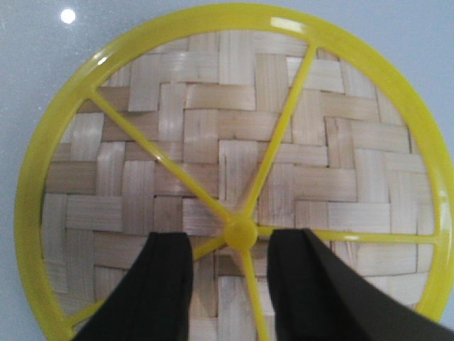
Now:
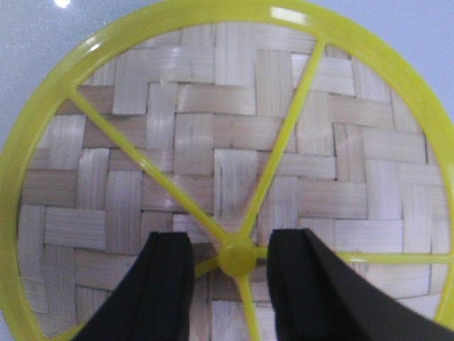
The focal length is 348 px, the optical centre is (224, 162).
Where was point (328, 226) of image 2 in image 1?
[322, 208]
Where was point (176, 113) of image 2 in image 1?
[184, 109]
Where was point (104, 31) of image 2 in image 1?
[120, 40]
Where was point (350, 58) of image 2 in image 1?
[338, 60]
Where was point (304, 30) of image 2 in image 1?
[297, 36]
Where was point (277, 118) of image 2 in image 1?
[274, 113]
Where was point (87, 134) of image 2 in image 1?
[105, 129]
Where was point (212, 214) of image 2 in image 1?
[217, 197]
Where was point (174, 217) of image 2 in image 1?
[184, 200]
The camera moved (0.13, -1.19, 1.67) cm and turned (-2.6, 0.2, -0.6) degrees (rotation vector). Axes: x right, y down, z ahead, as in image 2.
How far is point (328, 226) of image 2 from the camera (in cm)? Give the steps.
In image 1: (322, 208)
Lens distortion: small
With the camera's turn undone = (322, 208) rotated by (2.6, -0.2, 0.6) degrees = (320, 193)
Parallax in y = 193 - 226 = -33 px
Pixels from centre = 193 - 162 = 31 px
Depth = (focal length * move down - pixels from centre * move ahead) / parallax = (348 * (-1.19) - 31 * 1.67) / (-33) = (-414.12 - 51.77) / (-33) = -465.89 / (-33) = 14.1 cm
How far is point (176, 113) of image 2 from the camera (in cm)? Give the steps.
In image 1: (184, 109)
Lens distortion: small
With the camera's turn undone = (184, 109) rotated by (2.6, -0.2, 0.6) degrees = (183, 92)
Parallax in y = 92 - 113 = -21 px
Pixels from centre = 92 - 162 = -70 px
Depth = (focal length * move down - pixels from centre * move ahead) / parallax = (348 * (-1.19) - (-70) * 1.67) / (-21) = (-414.12 - (-116.9)) / (-21) = -297.22 / (-21) = 14.2 cm
